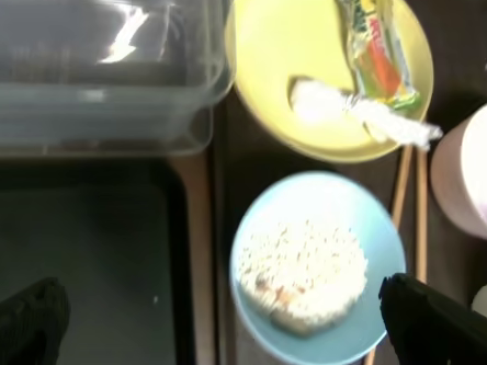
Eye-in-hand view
1. Compared with panning right, does panning the camera left carry more or less chance of the snack wrapper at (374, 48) blocking the middle of the view?
less
2. Could the gripper sweep through the whole right half of the photo and hit the snack wrapper?
yes
